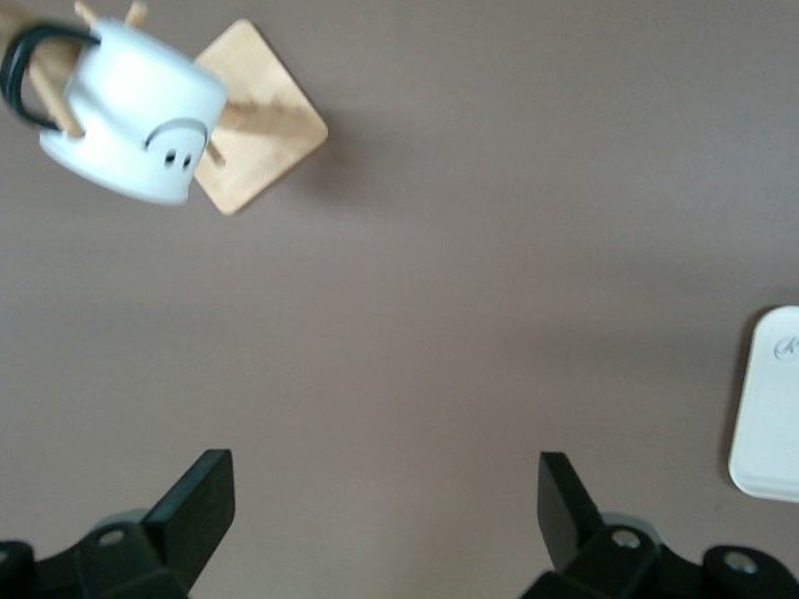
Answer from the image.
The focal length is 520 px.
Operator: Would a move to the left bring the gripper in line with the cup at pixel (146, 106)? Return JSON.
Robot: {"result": true}
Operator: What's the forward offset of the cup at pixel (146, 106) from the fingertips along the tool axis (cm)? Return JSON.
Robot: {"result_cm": 16.4}
